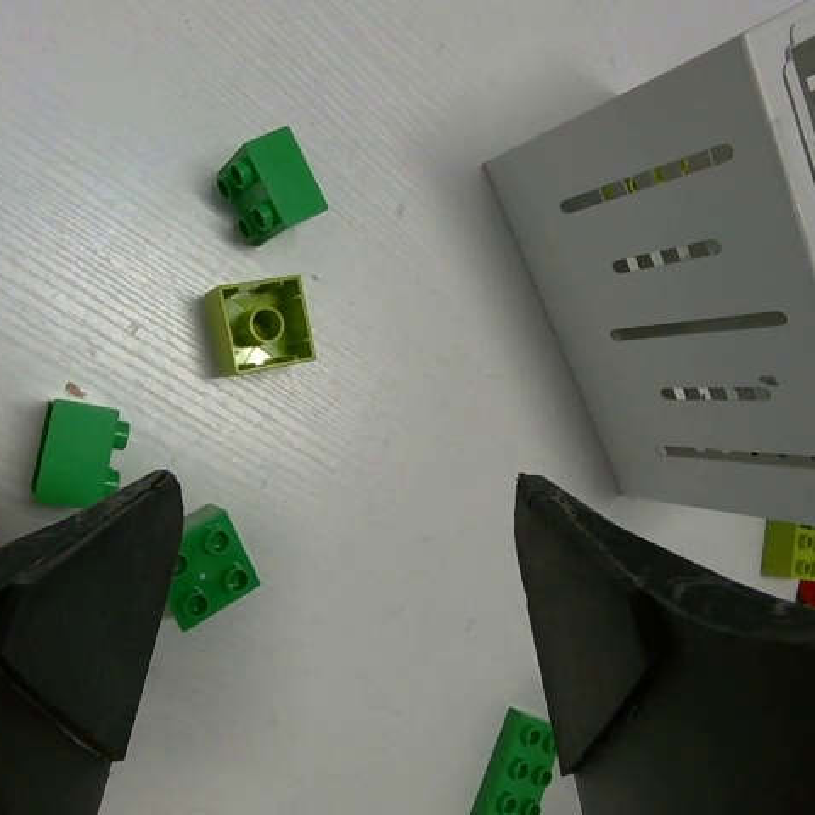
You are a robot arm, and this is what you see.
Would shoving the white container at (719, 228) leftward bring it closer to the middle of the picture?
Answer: Yes
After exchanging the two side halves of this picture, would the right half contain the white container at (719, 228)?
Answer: No
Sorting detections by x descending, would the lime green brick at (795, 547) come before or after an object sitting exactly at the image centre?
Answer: Before
